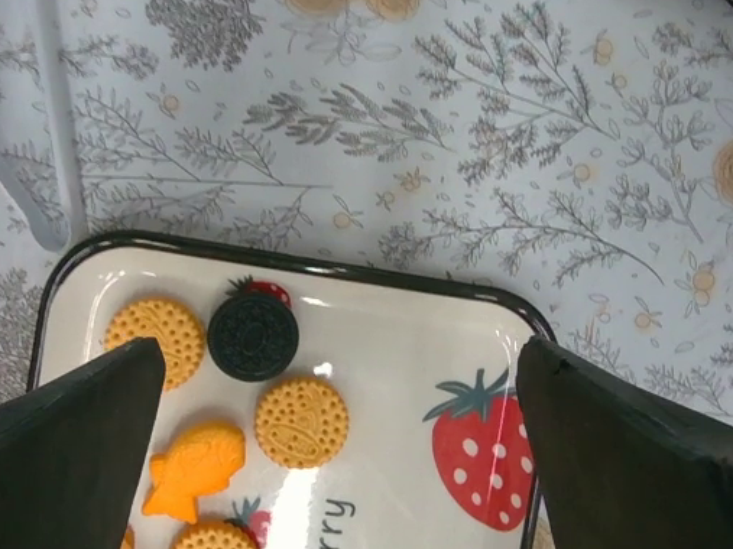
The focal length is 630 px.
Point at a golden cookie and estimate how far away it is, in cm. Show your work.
Location: (301, 419)
Endpoints: (255, 424), (347, 424)
Size in pixels = 347 − 255 = 92 px
Real size ≈ 4.7 cm
Depth = focal length × real size ÷ size in pixels = 630 × 4.7 ÷ 92 = 32.2 cm
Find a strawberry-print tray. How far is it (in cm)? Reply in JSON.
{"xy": [391, 530], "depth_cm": 33.5}
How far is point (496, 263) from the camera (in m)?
0.34
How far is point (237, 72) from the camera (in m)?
0.33
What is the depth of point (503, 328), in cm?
33.2
